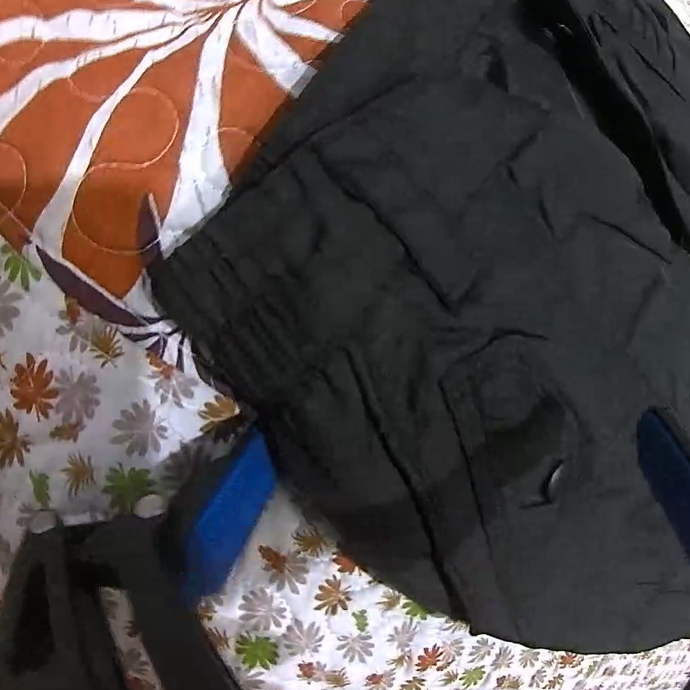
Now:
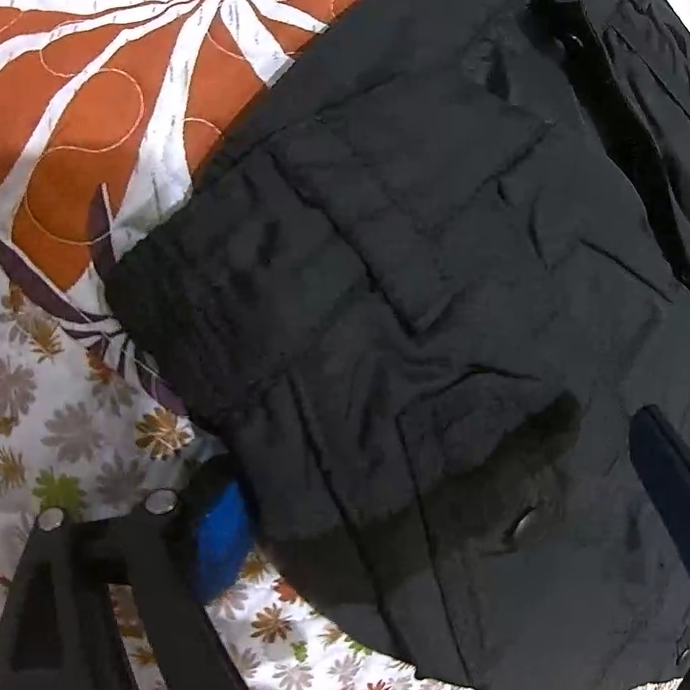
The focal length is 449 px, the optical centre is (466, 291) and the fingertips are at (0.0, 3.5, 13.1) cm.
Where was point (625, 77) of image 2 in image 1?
[613, 59]
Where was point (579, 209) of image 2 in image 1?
[581, 187]
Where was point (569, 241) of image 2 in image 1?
[575, 215]
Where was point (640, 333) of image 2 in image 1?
[646, 295]
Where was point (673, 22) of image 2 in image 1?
[653, 0]
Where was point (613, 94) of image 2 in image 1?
[602, 76]
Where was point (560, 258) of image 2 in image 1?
[568, 232]
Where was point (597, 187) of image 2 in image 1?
[588, 164]
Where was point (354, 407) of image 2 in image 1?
[402, 376]
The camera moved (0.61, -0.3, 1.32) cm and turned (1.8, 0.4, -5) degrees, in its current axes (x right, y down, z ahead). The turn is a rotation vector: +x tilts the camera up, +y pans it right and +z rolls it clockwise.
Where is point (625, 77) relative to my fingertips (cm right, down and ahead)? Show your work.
Match in image 1: (613, 59)
Lens distortion: too large to triangulate
Depth ≈ 16.7 cm
Right of the camera ≈ 6.8 cm
Down from the camera ≈ -9.1 cm
From the fingertips = (right, down, depth) - fingertips = (6.8, -9.1, 16.7) - (0.0, 3.5, 13.1) = (6.8, -12.6, 3.6) cm
Is that point where the fingertips would close? no
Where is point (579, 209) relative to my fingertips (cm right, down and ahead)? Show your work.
Match in image 1: (581, 187)
Lens distortion: small
With the camera's turn undone = (581, 187) rotated by (-1.8, -0.4, 5) degrees = (585, 212)
Disparity in x = 585 - 579 = 6 px, too small to triangulate
Depth ≈ 14.7 cm
Right of the camera ≈ 3.8 cm
Down from the camera ≈ -2.8 cm
From the fingertips = (right, down, depth) - fingertips = (3.8, -2.8, 14.7) - (0.0, 3.5, 13.1) = (3.8, -6.3, 1.6) cm
Is that point where the fingertips would close? no
